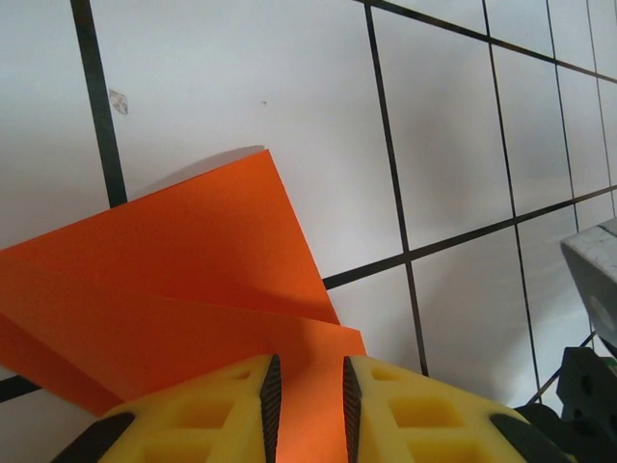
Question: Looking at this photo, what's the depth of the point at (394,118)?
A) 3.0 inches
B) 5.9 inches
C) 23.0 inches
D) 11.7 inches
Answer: B

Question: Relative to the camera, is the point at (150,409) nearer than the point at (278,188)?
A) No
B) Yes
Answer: B

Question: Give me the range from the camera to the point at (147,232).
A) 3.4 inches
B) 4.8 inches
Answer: A

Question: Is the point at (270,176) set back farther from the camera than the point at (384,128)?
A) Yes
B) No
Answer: B

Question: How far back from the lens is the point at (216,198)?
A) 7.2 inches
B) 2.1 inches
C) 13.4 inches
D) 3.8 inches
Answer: D

